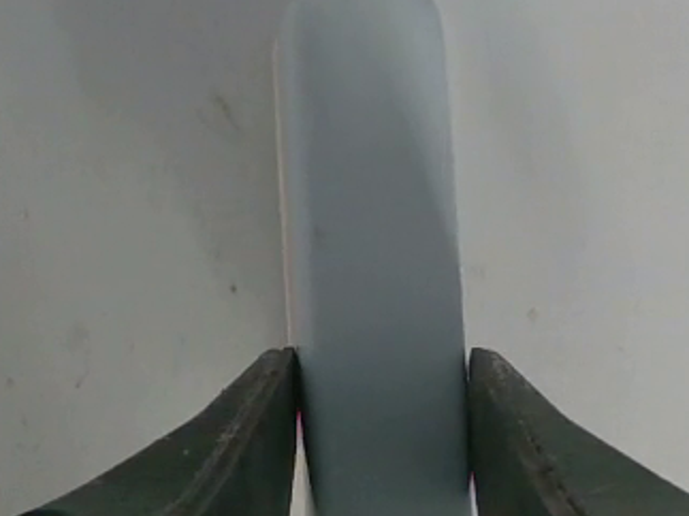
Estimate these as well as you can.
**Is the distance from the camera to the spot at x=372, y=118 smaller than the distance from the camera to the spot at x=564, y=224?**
yes

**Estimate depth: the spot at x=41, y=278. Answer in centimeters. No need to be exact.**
18

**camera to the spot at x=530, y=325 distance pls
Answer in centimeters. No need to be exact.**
18

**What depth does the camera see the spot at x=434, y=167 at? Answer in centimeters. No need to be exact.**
14

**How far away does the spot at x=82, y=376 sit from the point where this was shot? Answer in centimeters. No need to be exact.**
18

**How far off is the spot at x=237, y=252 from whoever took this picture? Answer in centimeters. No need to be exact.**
18

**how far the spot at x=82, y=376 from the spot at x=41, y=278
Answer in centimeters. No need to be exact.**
2

